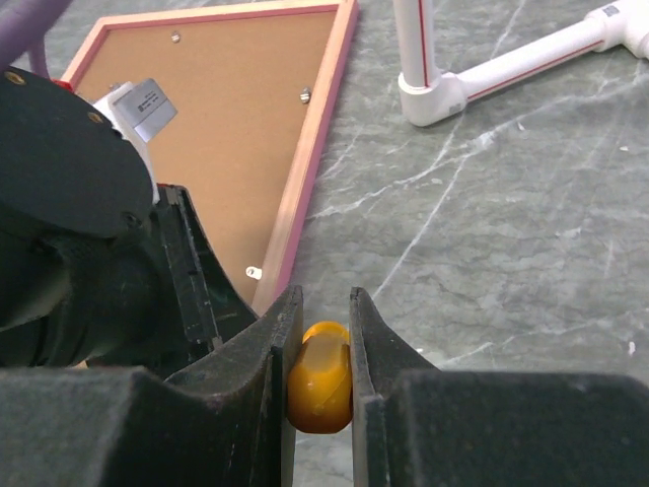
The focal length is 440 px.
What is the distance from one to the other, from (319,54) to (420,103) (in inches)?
6.35

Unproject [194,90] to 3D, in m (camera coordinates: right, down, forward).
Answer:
(-0.139, -0.163, 0.476)

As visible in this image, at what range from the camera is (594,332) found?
10.67 inches

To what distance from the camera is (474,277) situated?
0.308 metres

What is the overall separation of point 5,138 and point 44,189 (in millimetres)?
14

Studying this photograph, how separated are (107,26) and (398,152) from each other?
0.431 m

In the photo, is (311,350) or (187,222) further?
(187,222)

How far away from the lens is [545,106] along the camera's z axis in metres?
0.357

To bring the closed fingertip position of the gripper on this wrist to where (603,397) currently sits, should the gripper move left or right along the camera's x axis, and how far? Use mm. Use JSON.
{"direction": "right", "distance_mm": 20}

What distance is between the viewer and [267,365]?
3.25 inches

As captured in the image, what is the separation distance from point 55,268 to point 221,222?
9.98 inches

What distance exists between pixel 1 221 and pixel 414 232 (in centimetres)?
26.9

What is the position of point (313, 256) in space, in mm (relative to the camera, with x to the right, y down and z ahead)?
(-8, 10, 349)

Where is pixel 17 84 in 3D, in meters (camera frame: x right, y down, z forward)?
(-0.083, -0.043, 0.121)

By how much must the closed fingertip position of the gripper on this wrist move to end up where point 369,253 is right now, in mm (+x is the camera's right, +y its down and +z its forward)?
(34, -11, 188)

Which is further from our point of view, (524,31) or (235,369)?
(524,31)

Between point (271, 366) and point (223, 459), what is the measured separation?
27 millimetres

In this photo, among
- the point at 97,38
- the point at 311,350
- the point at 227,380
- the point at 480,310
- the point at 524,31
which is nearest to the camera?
the point at 227,380

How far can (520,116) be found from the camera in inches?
14.08

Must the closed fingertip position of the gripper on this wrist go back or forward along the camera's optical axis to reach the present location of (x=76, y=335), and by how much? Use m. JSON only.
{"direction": "forward", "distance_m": 0.026}

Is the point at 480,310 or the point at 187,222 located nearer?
the point at 187,222

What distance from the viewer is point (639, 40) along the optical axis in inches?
13.23

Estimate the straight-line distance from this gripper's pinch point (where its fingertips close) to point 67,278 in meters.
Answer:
0.078

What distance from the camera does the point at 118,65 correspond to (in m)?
0.530

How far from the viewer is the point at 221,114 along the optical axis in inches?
17.55

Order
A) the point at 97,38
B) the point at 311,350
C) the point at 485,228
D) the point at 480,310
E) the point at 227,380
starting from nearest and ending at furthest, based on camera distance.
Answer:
the point at 227,380, the point at 311,350, the point at 480,310, the point at 485,228, the point at 97,38

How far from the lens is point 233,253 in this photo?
1.183 ft
